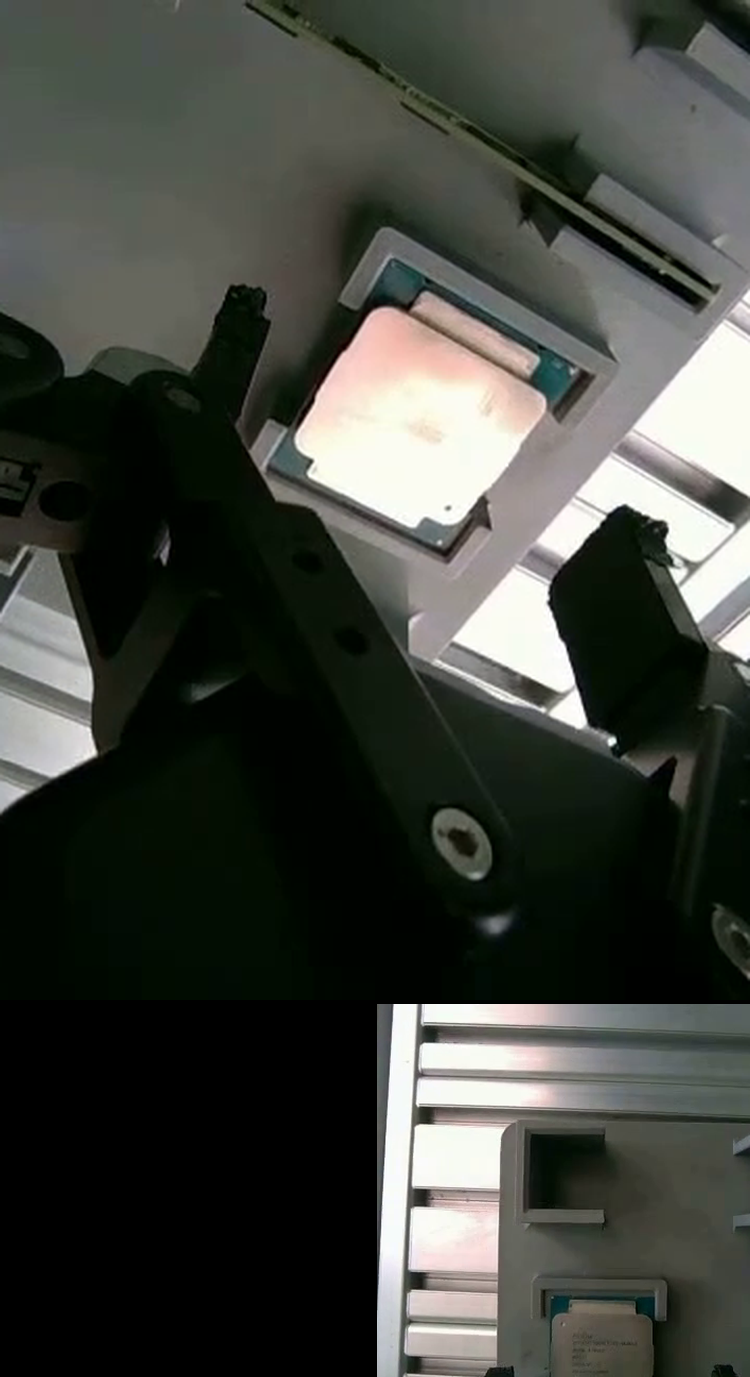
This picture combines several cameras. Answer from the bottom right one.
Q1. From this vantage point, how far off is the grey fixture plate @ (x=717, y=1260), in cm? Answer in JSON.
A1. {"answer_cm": 18.7}

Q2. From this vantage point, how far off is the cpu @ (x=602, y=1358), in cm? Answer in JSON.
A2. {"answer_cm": 17.4}

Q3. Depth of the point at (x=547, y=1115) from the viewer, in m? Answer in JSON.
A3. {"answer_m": 0.206}

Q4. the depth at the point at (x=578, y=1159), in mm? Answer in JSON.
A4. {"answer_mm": 196}

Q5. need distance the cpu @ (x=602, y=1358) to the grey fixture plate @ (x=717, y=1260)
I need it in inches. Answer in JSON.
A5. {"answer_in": 2.7}

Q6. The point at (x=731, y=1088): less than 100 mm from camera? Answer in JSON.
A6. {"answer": false}

